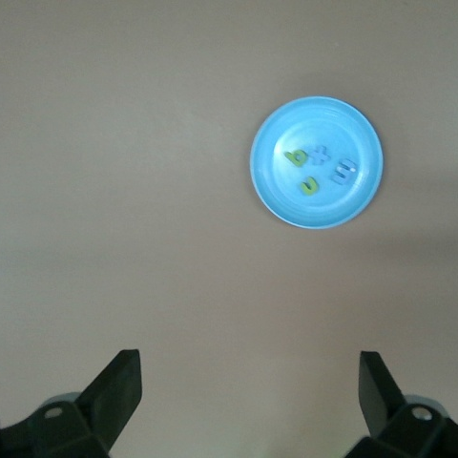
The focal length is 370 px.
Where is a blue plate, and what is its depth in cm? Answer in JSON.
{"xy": [315, 153], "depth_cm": 57.9}
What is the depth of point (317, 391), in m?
0.66
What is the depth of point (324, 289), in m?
0.62
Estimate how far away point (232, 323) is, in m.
0.66
